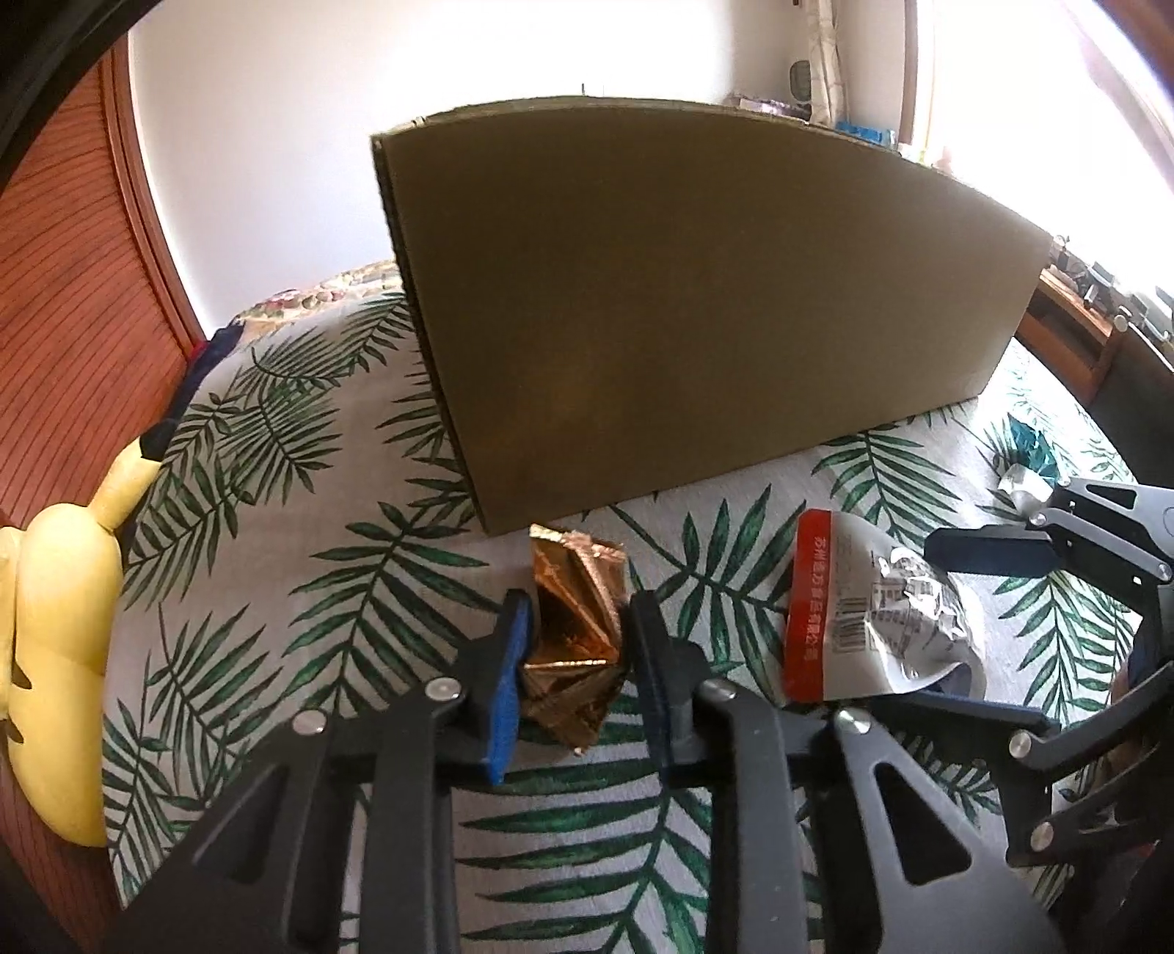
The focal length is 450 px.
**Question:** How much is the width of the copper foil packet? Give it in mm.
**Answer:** The estimated width of the copper foil packet is 21mm.

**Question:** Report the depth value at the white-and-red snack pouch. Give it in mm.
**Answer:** The photo places the white-and-red snack pouch at a depth of 104mm.

